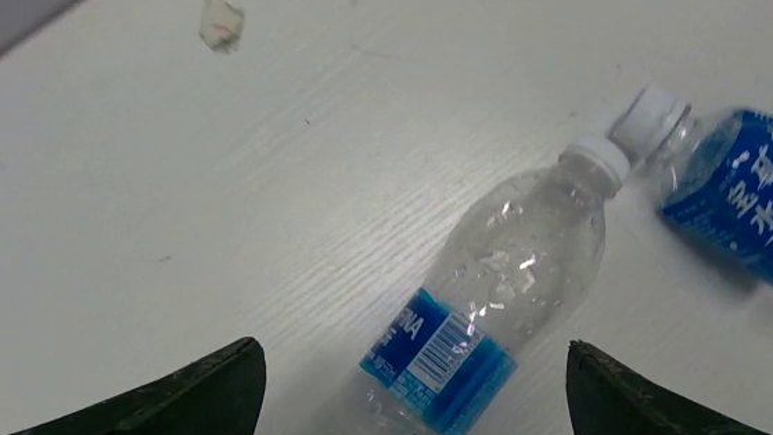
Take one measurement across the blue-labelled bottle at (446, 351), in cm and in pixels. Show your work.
Actual size ≈ 5.4 cm
Edge pixels: (397, 314), (497, 391)
Size in pixels = √((497 − 397)² + (391 − 314)²) = 126 px
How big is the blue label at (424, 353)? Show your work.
Actual size ≈ 5.4 cm
Edge pixels: (389, 325), (488, 405)
Size in pixels = √((488 − 389)² + (405 − 325)²) = 127 px
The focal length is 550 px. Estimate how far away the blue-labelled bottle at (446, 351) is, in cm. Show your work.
Depth = focal length × actual size ÷ size in pixels = 550 × 5.4 ÷ 126 = 23.6 cm
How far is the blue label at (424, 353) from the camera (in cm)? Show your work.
Depth = focal length × actual size ÷ size in pixels = 550 × 5.4 ÷ 127 = 23.4 cm
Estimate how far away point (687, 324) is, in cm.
29.2
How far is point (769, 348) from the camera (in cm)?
29.5
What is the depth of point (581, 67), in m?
0.295
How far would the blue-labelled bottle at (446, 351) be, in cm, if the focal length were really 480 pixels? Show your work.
Depth = focal length × actual size ÷ size in pixels = 480 × 5.4 ÷ 126 = 20.6 cm
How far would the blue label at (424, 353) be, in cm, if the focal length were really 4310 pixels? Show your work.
Depth = focal length × actual size ÷ size in pixels = 4310 × 5.4 ÷ 127 = 183.3 cm
